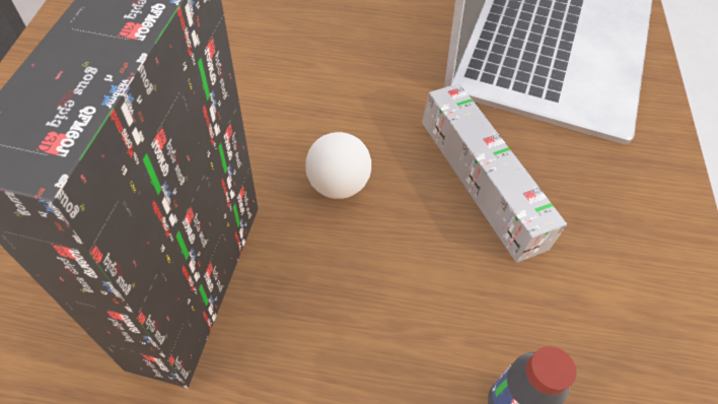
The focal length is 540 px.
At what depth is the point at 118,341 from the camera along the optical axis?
0.374m

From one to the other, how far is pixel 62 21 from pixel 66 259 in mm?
126

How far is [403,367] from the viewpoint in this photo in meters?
0.465

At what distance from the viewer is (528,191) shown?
20.50 inches

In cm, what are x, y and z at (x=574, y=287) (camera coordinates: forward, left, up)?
(52.0, -20.1, -8.0)

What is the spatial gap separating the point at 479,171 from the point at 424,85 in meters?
0.168

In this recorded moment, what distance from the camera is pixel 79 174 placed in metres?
0.234

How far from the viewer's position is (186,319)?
405mm

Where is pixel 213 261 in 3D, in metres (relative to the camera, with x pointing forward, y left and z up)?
(0.441, 0.120, -0.049)

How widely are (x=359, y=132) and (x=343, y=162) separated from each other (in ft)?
0.368

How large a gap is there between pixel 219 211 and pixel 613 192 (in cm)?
40.8

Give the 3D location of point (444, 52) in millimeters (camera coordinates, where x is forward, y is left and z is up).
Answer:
(700, -107, 188)

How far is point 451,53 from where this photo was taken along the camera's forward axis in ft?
1.994

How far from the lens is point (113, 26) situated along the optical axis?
0.282 meters

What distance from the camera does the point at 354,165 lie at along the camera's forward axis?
1.695ft

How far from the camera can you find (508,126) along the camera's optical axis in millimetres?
633
